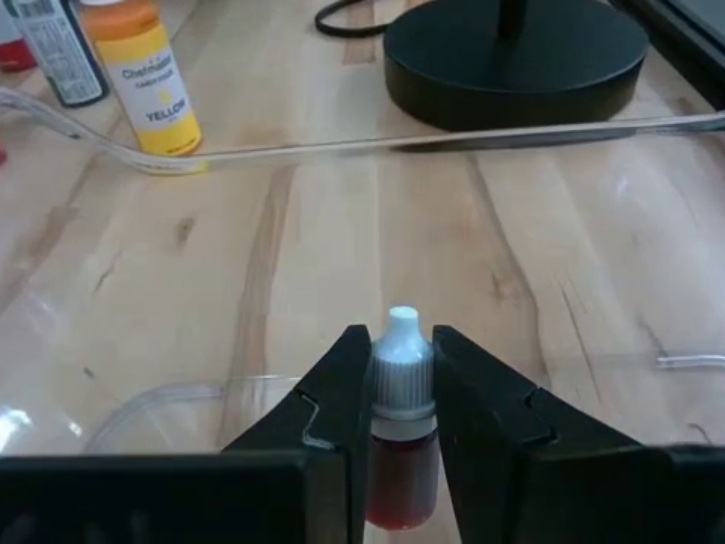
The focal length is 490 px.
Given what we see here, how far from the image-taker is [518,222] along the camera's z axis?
0.215 metres

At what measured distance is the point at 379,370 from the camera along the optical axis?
3.87 inches

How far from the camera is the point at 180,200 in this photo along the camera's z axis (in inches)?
9.74

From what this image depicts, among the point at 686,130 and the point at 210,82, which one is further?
the point at 210,82

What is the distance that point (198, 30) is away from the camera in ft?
1.336

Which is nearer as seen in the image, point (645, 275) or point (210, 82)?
point (645, 275)

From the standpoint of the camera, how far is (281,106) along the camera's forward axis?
0.305 m

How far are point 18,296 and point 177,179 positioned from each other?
93 mm

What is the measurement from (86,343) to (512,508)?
0.178 m

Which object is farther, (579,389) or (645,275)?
(645,275)

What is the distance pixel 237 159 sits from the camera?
0.269 metres

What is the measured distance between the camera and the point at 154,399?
0.554ft

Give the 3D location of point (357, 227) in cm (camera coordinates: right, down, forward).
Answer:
(-0.2, -2.0, 22.2)

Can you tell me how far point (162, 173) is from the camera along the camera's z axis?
0.265 metres

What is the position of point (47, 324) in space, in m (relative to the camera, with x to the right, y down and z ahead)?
(-0.127, 0.021, 0.197)

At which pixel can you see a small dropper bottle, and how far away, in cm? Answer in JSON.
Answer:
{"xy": [397, 423], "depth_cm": 9.8}

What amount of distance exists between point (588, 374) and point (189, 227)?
0.180m

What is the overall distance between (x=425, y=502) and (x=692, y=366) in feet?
0.366
